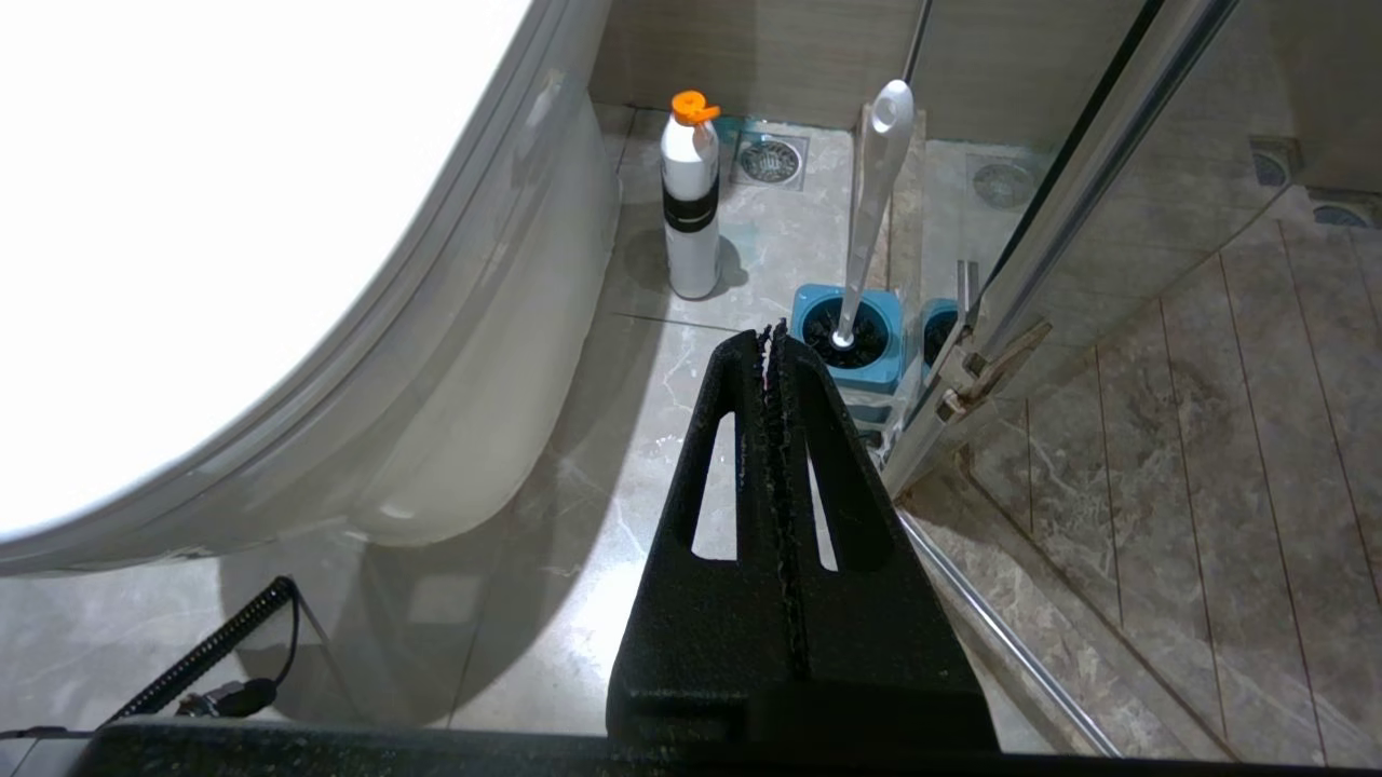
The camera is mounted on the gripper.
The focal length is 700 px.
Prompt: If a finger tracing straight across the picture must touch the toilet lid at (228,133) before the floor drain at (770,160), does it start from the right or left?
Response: Left.

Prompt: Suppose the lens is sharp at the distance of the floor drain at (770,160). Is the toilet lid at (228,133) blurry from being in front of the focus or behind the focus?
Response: In front of the focus.

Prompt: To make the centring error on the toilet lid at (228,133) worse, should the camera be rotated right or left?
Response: Right.

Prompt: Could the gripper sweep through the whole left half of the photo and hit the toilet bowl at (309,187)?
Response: Yes.

